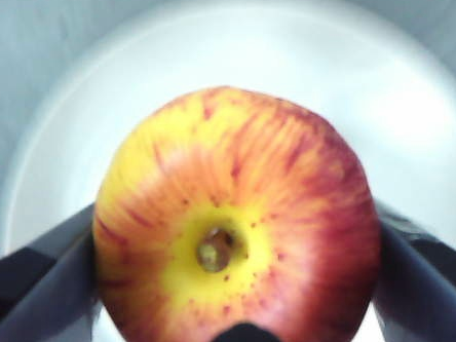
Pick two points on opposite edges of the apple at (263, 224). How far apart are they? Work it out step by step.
Actual size ~ 6.4 cm
Opposite edges: (93, 224), (378, 224)
Size in the image = 378 - 93 = 285 px
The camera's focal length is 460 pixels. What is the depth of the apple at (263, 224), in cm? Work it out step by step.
Distance from the camera = focal length * actual size / size in the image = 460 * 6.4 / 285 = 10.3 cm
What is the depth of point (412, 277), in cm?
10.1
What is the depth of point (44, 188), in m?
0.231
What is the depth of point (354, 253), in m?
0.097
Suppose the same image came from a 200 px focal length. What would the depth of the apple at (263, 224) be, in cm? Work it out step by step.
Distance from the camera = focal length * actual size / size in the image = 200 * 6.4 / 285 = 4.5 cm
